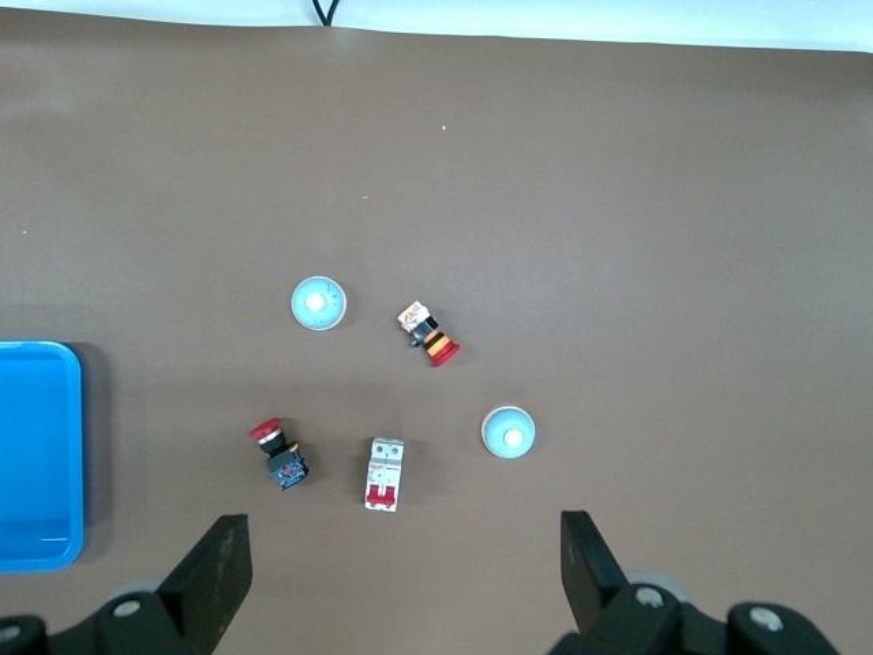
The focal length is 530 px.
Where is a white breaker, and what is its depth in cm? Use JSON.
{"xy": [383, 472], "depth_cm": 58.5}
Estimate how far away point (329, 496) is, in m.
0.64
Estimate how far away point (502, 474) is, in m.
0.65
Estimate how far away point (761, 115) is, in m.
0.65
